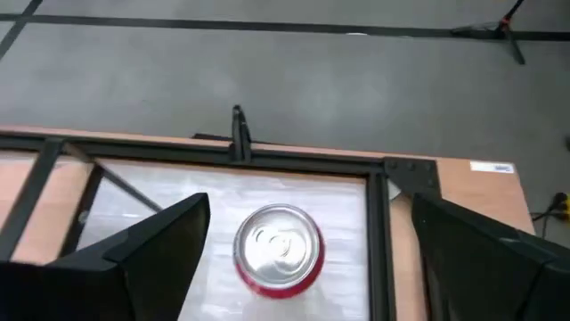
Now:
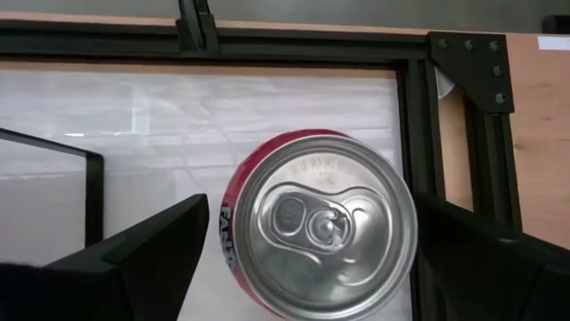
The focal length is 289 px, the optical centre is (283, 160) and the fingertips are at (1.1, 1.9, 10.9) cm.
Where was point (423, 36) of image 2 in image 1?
[380, 158]
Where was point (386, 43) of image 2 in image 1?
[356, 162]
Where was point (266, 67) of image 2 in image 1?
[281, 172]
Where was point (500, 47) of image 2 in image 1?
[432, 168]
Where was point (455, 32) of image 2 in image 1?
[403, 157]
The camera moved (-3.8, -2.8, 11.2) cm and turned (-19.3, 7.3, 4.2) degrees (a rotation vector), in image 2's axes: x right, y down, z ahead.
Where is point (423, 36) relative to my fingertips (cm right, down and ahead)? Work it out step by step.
In image 1: (380, 158)
Lens distortion: small
Without the rotation = (380, 158) rotated by (19.3, -7.3, -4.2) degrees = (341, 52)
Parallax in x = 341 − 423 = -82 px
Pixels from centre = 341 − 283 = 58 px
Depth = (focal length × move right − pixels from centre × move ahead) / parallax = (289 × (-3.8) − 58 × 11.2) / (-82) = (-1098.2 − 649.6) / (-82) = -1747.8 / (-82) = 21.3 cm
Right of the camera ≈ 10.4 cm
Down from the camera ≈ -9.3 cm
Offset = (right, down, depth) − fingertips = (10.4, -9.3, 21.3) − (1.1, 1.9, 10.9) = (9.3, -11.2, 10.4) cm
Would the fingertips close on that exact spot? no
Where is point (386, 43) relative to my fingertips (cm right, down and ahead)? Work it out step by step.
In image 1: (356, 162)
Lens distortion: small
Without the rotation = (356, 162) rotated by (19.3, -7.3, -4.2) degrees = (317, 58)
Parallax in x = 317 − 386 = -69 px
Pixels from centre = 317 − 283 = 34 px
Depth = (focal length × move right − pixels from centre × move ahead) / parallax = (289 × (-3.8) − 34 × 11.2) / (-69) = (-1098.2 − 380.8) / (-69) = -1479 / (-69) = 21.4 cm
Right of the camera = (x − centre x) × depth / focal length = (386 − 283) × 21.4 / 289 = 7.6 cm
Down from the camera = (y − centre y) × depth / focal length = (43 − 160) × 21.4 / 289 = -8.7 cm
Offset = (right, down, depth) − fingertips = (7.6, -8.7, 21.4) − (1.1, 1.9, 10.9) = (6.5, -10.6, 10.5) cm
Would the fingertips close on that exact spot? no
